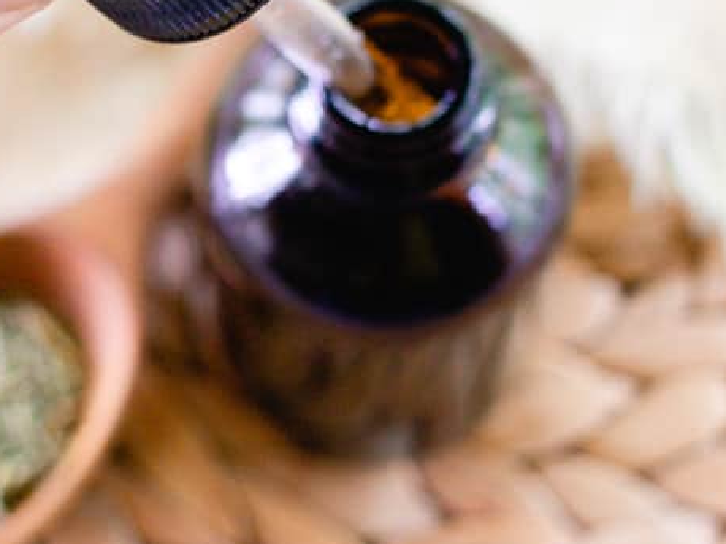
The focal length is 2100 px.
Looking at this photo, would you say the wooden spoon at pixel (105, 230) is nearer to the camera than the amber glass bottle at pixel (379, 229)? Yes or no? no
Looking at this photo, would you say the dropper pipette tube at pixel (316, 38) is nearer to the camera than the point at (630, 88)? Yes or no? yes
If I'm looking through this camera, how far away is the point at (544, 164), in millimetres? 241
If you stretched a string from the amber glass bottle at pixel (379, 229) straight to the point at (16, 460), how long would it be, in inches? 2.6
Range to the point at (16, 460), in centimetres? 26.6
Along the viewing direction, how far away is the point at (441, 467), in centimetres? 27.7
